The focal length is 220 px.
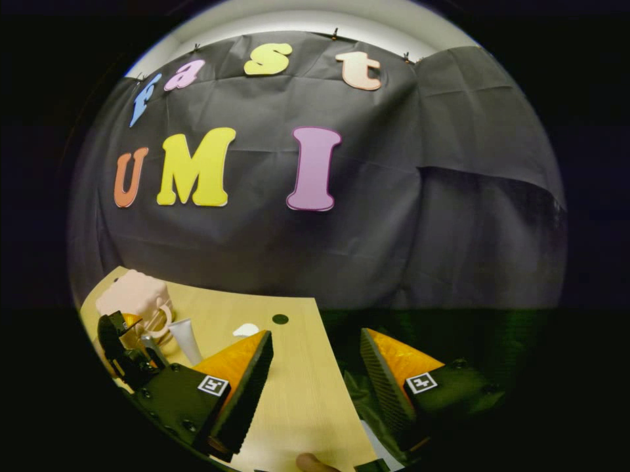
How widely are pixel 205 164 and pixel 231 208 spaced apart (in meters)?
0.213

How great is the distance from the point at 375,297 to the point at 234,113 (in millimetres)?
1004

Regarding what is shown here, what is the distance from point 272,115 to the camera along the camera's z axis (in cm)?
63.8

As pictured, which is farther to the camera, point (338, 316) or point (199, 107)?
point (338, 316)

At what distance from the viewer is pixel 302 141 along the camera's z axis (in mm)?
676

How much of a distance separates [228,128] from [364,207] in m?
0.593

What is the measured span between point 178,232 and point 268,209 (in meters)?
0.350

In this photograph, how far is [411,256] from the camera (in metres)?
0.851

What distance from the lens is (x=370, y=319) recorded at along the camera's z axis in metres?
0.909

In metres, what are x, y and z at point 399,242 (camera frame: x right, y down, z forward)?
(0.345, 0.025, 0.830)

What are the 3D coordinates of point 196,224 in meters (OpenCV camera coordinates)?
(-0.419, -0.056, 0.684)

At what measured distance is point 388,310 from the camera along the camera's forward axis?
0.911 m

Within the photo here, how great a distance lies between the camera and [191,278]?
722 millimetres

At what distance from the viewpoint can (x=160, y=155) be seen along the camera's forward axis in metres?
0.595

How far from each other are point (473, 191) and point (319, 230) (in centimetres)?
59.0

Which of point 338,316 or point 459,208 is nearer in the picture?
point 459,208

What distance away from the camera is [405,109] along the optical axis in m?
0.715

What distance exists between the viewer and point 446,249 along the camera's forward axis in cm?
70.3

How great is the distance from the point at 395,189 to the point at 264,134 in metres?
0.529

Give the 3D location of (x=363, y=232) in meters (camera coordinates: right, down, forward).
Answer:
(0.184, -0.019, 0.796)
